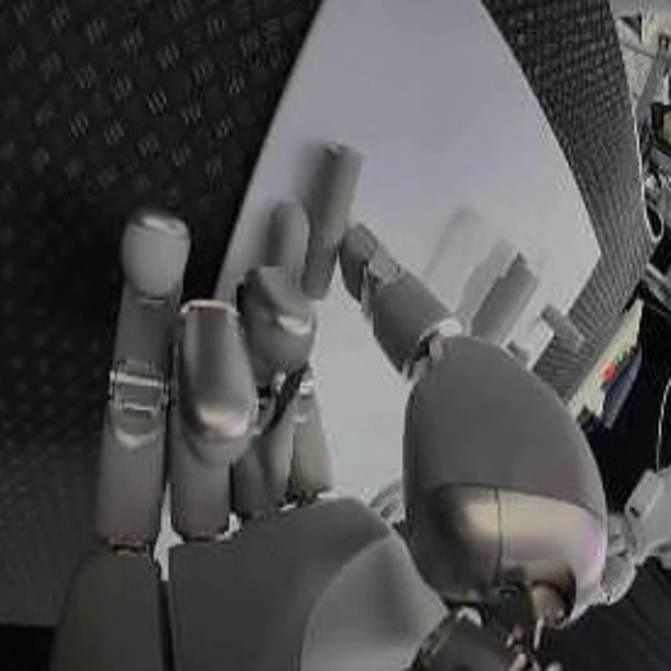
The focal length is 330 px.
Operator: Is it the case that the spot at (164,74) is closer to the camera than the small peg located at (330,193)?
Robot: Yep
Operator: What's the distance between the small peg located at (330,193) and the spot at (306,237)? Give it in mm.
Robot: 17 mm
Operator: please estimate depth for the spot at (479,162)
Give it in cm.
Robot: 15.2 cm
